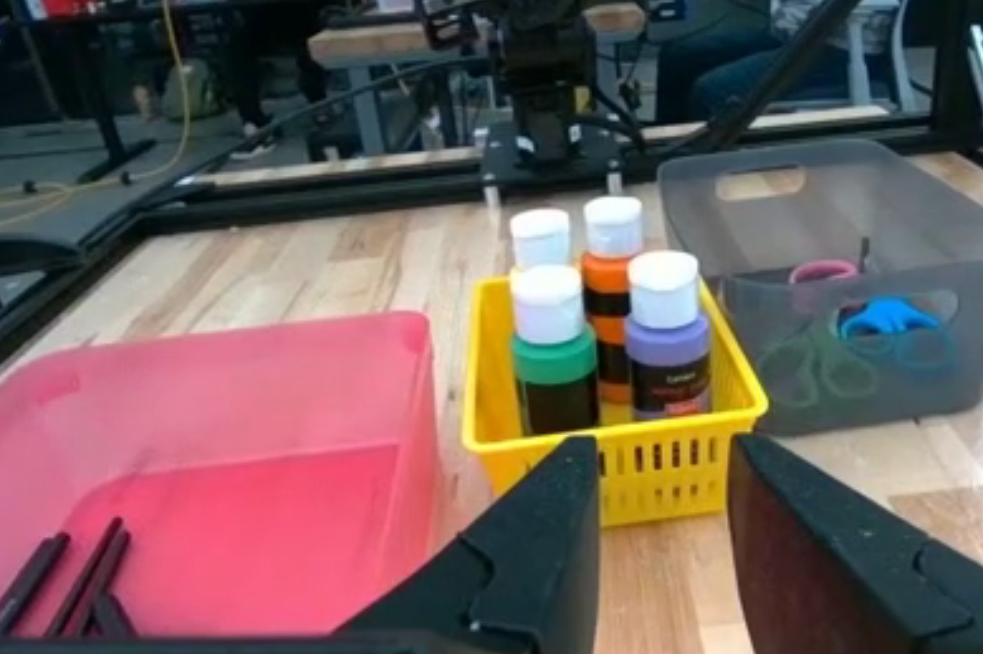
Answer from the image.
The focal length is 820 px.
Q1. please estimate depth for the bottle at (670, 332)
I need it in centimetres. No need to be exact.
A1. 31 cm

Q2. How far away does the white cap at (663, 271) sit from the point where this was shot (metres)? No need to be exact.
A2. 0.31 m

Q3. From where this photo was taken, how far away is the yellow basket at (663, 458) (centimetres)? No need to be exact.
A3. 31 cm

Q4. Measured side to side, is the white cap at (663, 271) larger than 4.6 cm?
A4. no

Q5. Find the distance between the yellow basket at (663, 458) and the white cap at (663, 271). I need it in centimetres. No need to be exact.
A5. 7 cm

